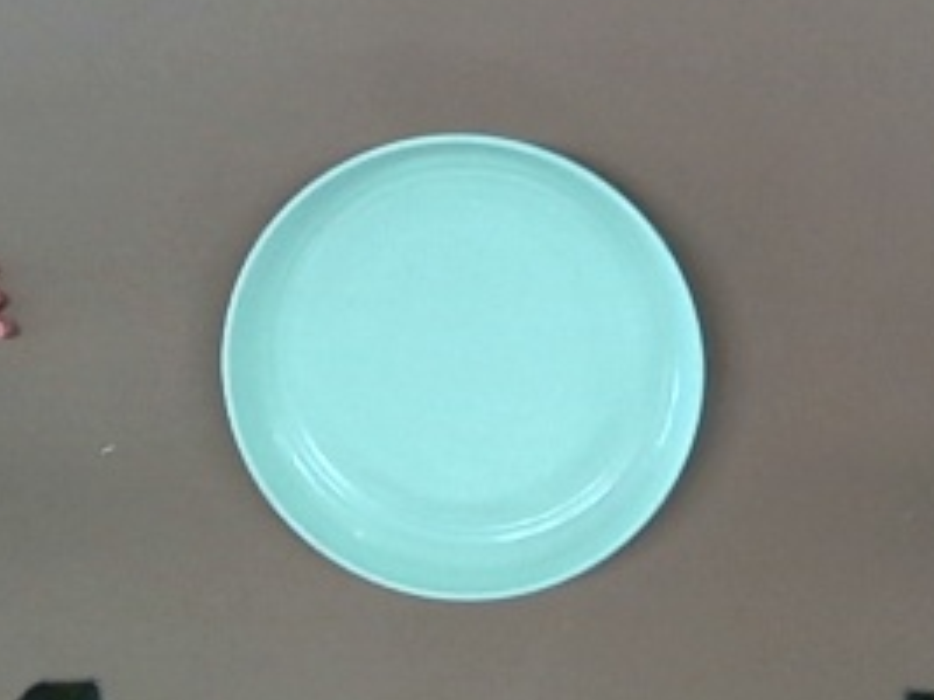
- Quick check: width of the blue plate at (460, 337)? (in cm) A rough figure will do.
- Close to 20 cm.
